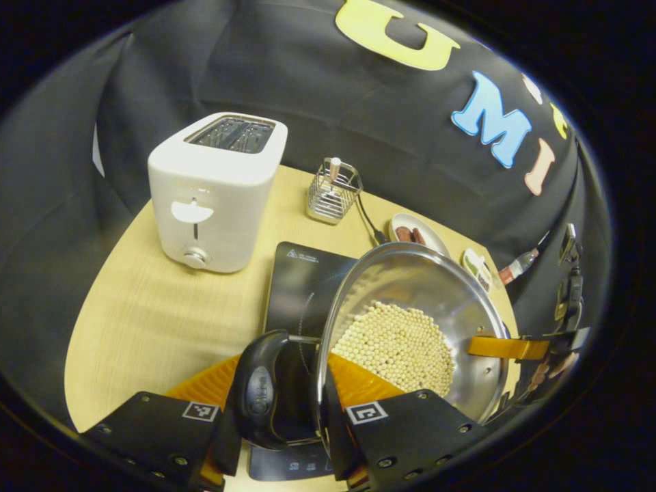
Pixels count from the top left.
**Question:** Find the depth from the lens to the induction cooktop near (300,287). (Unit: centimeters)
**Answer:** Approx. 25.9 centimeters.

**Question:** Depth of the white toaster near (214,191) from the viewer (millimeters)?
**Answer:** Approx. 165 millimeters.

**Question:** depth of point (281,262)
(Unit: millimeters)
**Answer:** Approx. 272 millimeters.

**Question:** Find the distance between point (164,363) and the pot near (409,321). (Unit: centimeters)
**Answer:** Approx. 29.0 centimeters.

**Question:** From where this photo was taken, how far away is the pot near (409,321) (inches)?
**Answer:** Approx. 9.1 inches.

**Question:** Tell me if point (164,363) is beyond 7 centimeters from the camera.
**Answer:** Yes.

